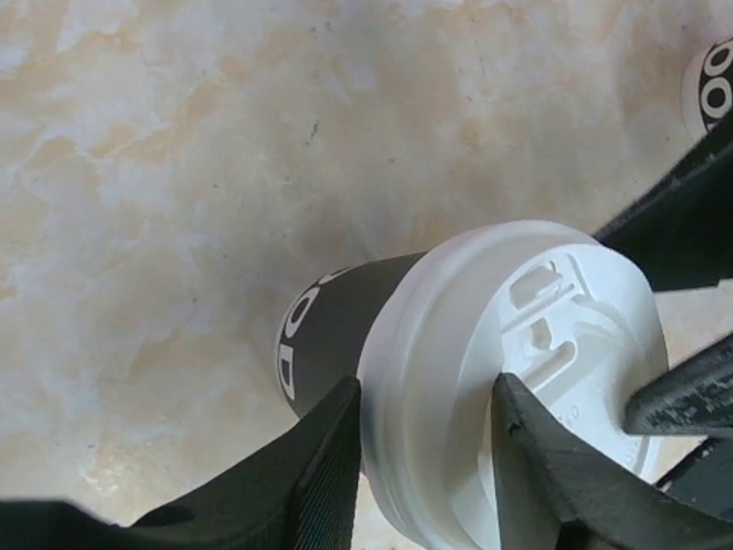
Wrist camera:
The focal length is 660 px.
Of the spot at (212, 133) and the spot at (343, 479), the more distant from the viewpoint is the spot at (212, 133).
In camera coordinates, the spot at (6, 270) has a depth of 208 millimeters.
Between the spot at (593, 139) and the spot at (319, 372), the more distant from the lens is the spot at (593, 139).
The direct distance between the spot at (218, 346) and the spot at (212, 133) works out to 74 millimeters.
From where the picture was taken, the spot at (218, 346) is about 236 millimeters away.
